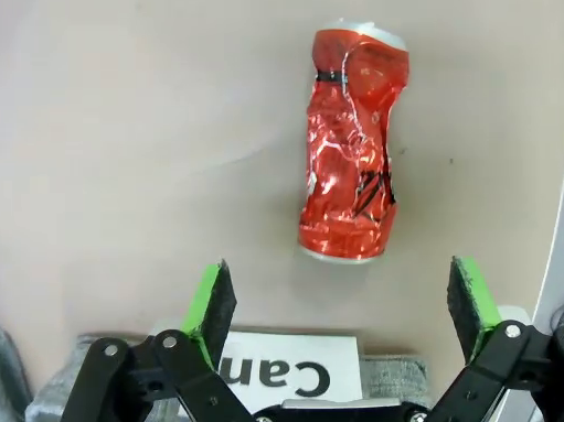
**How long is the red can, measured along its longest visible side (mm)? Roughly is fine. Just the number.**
123

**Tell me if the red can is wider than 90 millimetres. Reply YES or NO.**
NO

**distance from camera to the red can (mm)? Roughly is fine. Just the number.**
204

